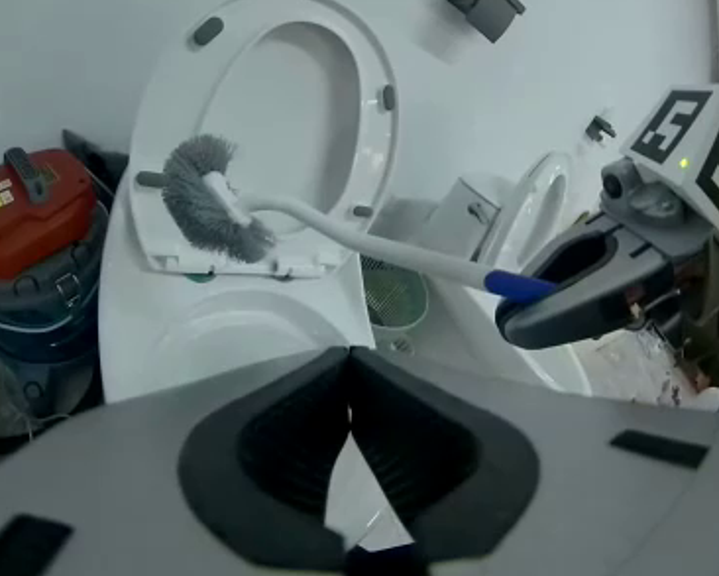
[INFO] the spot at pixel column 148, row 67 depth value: 42.5 centimeters
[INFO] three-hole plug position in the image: Not in this picture
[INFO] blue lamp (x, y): Not in this picture
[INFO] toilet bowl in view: Yes
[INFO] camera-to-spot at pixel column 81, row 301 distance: 42.2 centimeters
